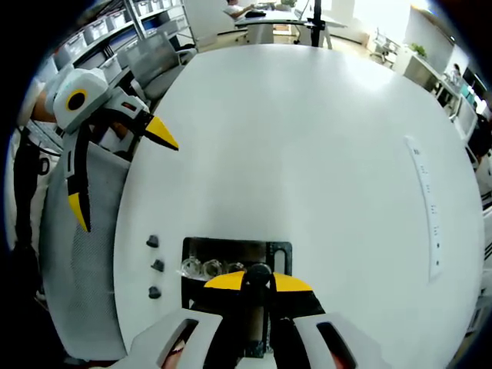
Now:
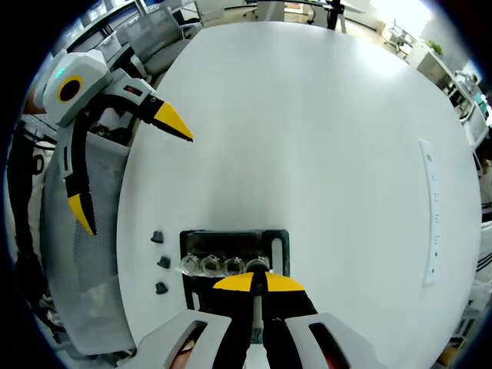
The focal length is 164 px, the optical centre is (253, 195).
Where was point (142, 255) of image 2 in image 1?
[138, 260]
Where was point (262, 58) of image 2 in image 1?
[248, 79]
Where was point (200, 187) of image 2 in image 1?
[192, 194]
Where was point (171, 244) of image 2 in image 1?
[165, 247]
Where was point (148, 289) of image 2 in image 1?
[142, 294]
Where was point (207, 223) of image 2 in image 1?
[198, 226]
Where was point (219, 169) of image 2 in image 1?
[209, 178]
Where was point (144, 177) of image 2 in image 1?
[142, 188]
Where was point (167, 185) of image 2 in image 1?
[163, 194]
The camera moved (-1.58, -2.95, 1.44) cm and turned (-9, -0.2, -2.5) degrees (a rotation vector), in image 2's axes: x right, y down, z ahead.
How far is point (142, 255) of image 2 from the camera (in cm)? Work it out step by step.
Match in image 1: (138, 260)
Lens distortion: too large to triangulate
Depth by eye ≈ 19.7 cm
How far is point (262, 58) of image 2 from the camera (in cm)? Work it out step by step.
Match in image 1: (248, 79)
Lens distortion: too large to triangulate
Depth by eye ≈ 24.7 cm
